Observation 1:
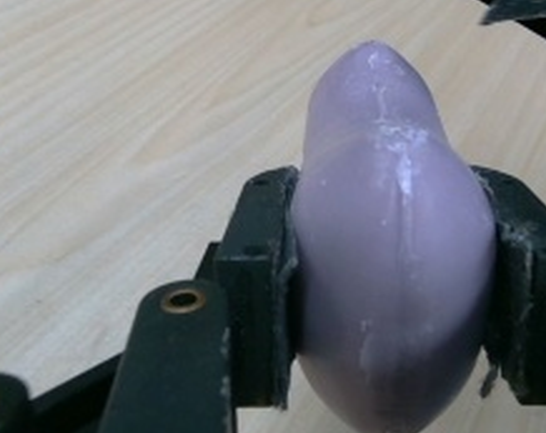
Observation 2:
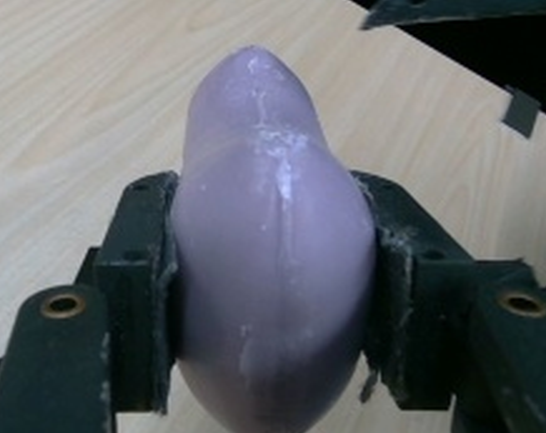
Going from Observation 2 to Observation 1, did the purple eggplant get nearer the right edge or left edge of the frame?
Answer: right edge
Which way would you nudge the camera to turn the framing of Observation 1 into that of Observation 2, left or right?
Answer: right
